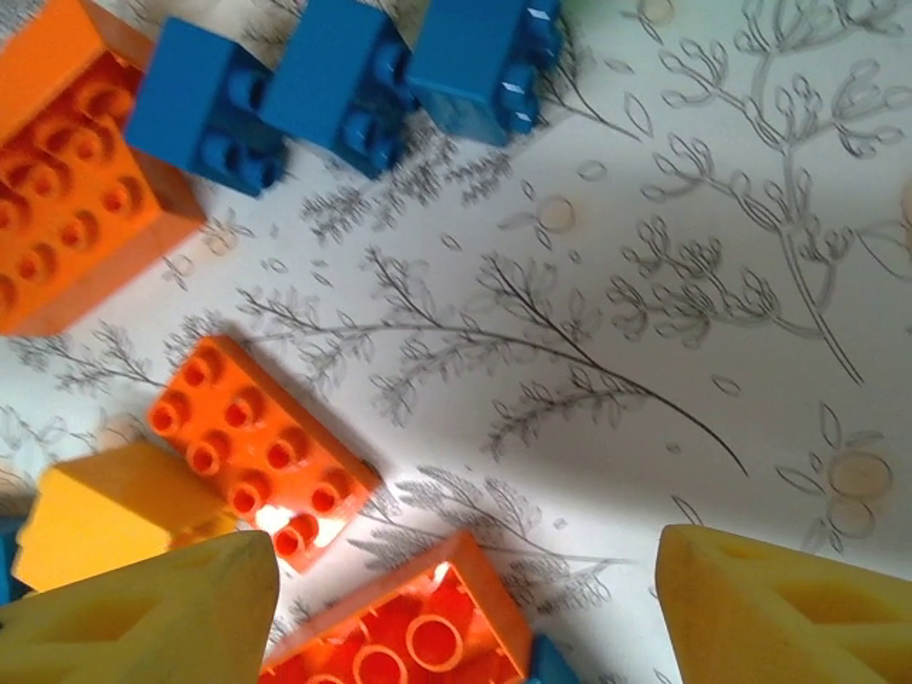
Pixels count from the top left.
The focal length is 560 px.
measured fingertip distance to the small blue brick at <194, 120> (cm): 11
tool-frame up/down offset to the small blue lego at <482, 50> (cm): 8 up
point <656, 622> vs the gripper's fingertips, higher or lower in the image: lower
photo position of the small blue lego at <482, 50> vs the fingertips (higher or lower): higher
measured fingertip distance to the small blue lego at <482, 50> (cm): 10
